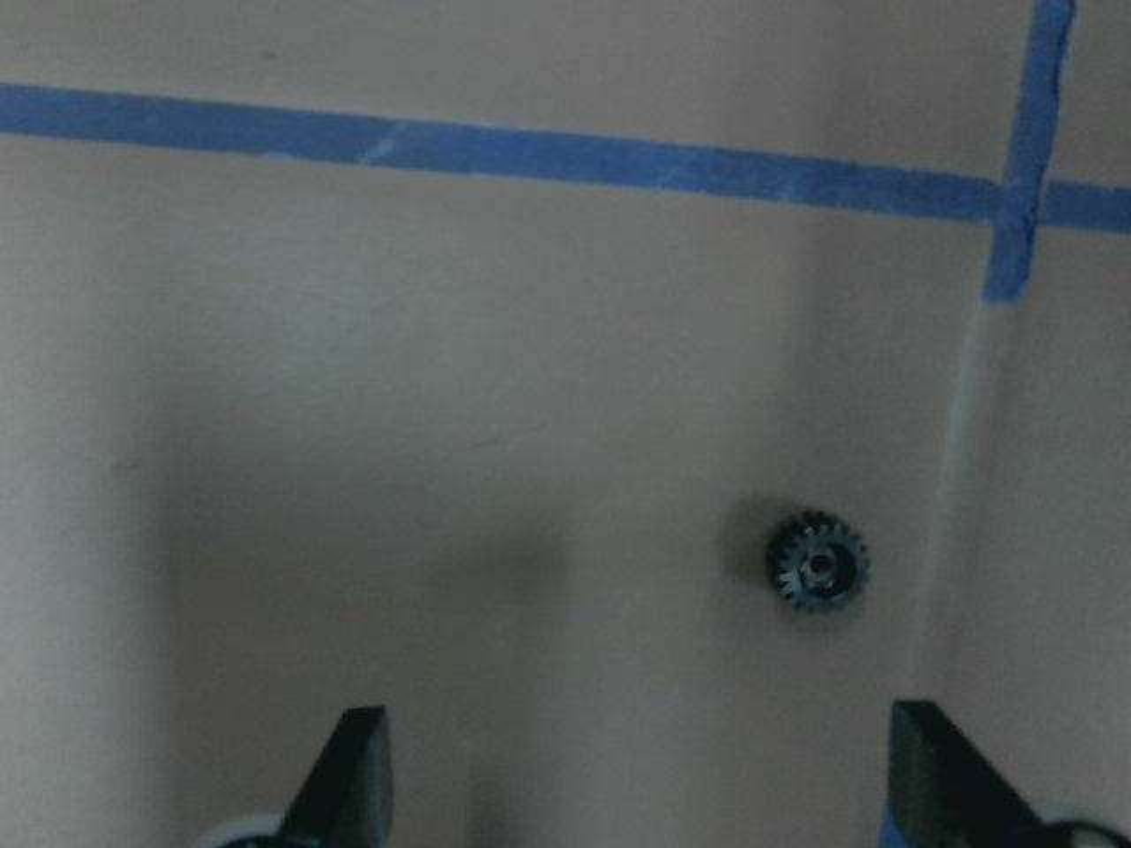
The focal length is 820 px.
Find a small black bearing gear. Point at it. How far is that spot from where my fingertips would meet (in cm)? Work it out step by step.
Where the fingertips would meet: at (633, 721), depth: about 16.0 cm
Small black bearing gear: at (819, 560), depth: about 18.9 cm
Forward = object depth - fingertip depth = 18.9 - 16.0 = 2.9 cm
Right of the fingertips: about 4.5 cm
Down from the fingertips: about -2.7 cm
Straight-line distance = sqrt(forward^2 + right^2 + down^2) = sqrt(2.9^2 + 4.5^2 + (-2.7)^2) = 6.0 cm
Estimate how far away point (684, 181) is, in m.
0.177
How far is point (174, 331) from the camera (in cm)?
17.9
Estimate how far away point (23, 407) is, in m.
0.180
